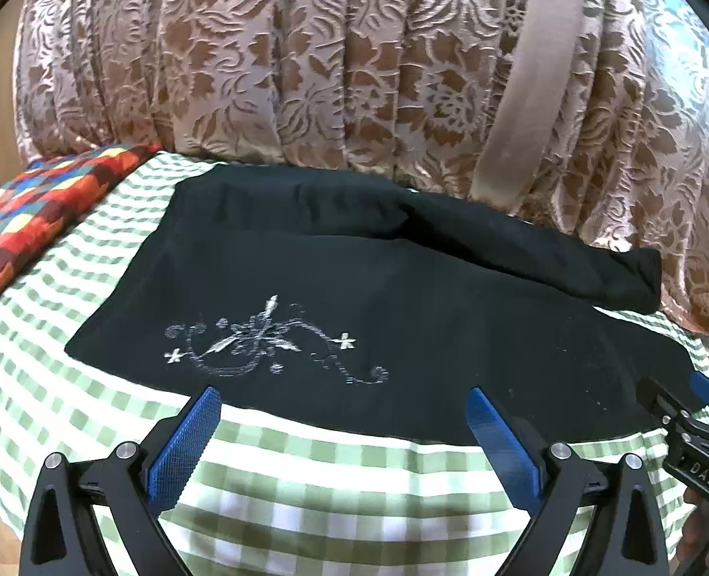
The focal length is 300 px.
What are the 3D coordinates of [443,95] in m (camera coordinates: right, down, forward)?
(0.126, -0.272, 0.350)

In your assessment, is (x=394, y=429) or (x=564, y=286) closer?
(x=394, y=429)

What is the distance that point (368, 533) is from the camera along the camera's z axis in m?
0.117

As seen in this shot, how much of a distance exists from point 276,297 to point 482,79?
0.398 m

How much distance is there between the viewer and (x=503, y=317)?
0.828 ft

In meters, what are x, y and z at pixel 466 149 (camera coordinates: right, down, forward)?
(0.175, -0.219, 0.415)

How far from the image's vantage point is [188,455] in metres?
0.074

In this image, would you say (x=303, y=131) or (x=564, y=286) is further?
(x=303, y=131)

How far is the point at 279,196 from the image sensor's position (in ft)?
1.030

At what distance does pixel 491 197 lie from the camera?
455 millimetres

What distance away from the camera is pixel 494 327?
0.791 feet

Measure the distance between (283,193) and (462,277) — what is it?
211 mm

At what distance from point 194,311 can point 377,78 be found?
1.197 feet

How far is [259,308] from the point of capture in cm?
21.5

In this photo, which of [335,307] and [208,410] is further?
[335,307]

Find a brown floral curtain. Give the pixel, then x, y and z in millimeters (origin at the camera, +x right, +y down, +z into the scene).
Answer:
[344, 74], at (-11, -298, 344)

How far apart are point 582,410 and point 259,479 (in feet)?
0.841

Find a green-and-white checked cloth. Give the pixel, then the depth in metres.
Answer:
[344, 496], 0.130 metres

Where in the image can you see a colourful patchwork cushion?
(36,217)

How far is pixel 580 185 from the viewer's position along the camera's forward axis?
1.330ft
